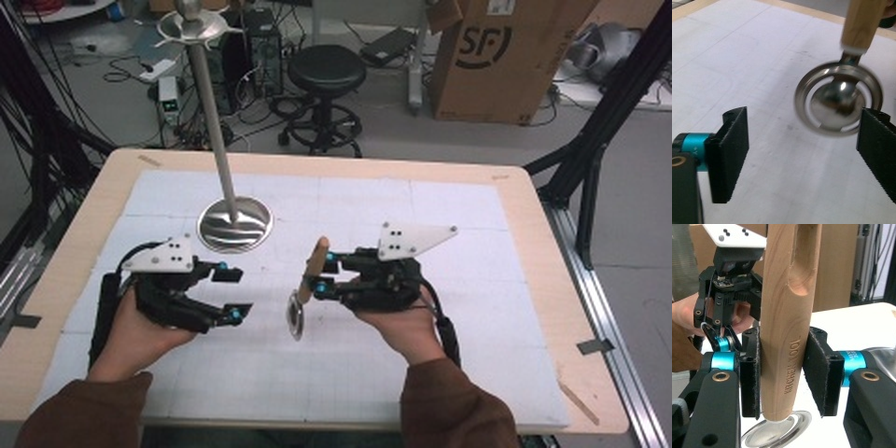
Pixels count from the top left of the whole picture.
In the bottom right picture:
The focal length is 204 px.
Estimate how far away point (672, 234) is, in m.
2.308
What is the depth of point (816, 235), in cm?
7.4
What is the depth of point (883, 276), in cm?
133.8
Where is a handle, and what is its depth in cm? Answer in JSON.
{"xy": [788, 294], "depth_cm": 7.9}
